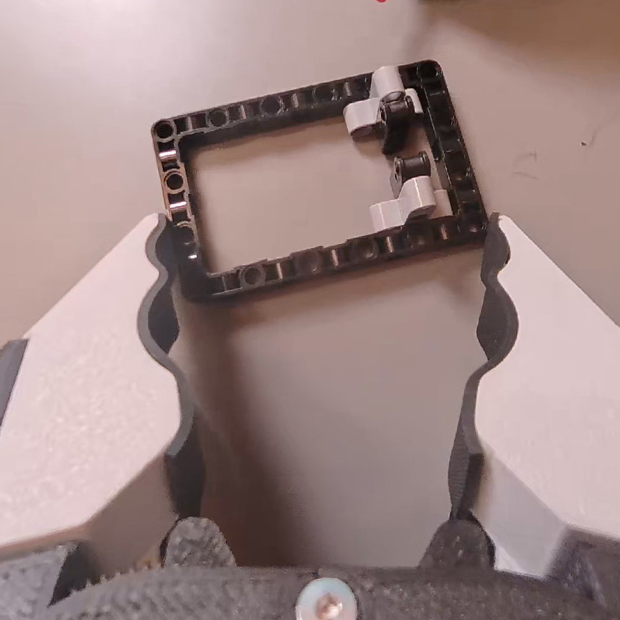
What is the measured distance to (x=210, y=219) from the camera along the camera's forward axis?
152 mm

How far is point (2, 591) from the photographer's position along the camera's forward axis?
0.197 feet

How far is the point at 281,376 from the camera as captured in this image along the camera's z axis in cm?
14.8

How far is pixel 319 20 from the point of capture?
0.156m

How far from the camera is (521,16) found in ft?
0.505

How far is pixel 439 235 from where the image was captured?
142 mm

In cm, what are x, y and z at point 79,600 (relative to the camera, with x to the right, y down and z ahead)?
(-2.3, 2.8, 5.6)

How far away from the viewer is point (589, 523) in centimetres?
6.3

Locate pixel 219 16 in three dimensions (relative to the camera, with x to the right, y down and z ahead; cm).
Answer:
(-2.9, -9.6, 15.8)

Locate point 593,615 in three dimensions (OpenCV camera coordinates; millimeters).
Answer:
(28, 29, 52)

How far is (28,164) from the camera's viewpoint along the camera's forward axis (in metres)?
0.156

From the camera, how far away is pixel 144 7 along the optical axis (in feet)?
0.521
